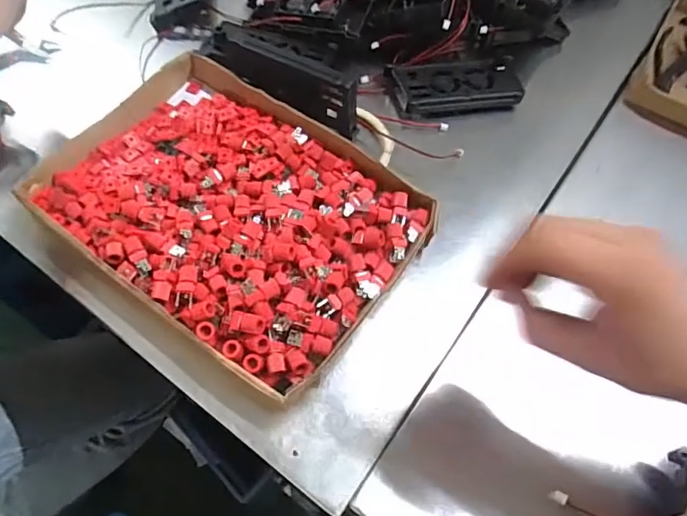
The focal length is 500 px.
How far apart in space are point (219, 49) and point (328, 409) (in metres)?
0.403

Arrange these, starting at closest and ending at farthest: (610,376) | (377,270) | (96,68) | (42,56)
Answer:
(610,376), (377,270), (42,56), (96,68)

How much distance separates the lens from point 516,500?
38.3 centimetres

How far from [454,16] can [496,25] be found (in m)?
0.068

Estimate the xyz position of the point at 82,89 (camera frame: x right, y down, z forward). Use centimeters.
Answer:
(-32.2, -20.8, 61.0)

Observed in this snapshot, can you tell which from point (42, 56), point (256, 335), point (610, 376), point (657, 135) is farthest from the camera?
point (657, 135)

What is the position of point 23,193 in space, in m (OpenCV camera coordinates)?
(-0.280, -0.057, 0.431)

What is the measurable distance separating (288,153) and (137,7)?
0.327 metres

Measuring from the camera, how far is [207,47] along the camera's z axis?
55.0 cm

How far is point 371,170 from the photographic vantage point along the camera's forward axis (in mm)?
481

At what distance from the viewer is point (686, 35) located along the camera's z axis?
0.654m

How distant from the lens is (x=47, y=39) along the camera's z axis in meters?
0.580

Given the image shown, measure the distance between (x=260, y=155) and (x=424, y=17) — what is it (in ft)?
0.818

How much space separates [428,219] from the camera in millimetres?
455

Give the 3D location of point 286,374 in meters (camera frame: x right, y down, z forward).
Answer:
(-0.044, 0.089, 0.382)

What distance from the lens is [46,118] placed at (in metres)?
0.588

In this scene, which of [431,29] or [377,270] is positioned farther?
[431,29]

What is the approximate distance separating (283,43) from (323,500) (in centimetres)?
47.7

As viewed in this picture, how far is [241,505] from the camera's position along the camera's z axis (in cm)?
77.3

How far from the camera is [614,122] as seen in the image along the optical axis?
2.421ft

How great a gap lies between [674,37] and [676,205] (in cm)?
22.0

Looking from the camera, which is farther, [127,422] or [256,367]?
[127,422]

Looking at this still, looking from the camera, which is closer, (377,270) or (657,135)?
(377,270)
